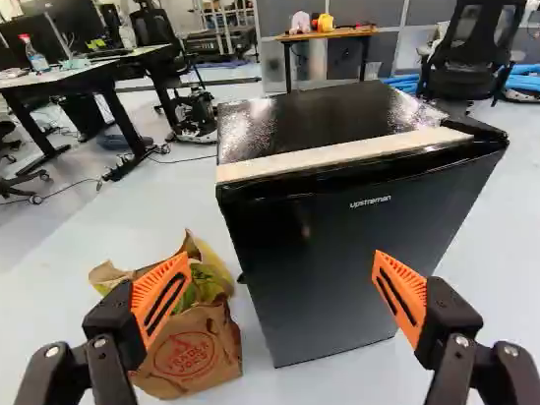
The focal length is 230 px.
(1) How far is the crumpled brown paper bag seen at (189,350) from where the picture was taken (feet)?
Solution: 2.3 ft
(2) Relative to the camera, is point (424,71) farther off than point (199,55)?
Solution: no
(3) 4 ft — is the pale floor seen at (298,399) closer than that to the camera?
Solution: yes
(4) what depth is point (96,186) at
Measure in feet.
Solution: 6.1 ft
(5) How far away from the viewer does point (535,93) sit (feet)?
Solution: 7.2 ft
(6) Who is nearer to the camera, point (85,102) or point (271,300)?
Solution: point (271,300)
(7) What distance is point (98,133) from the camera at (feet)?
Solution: 9.3 ft
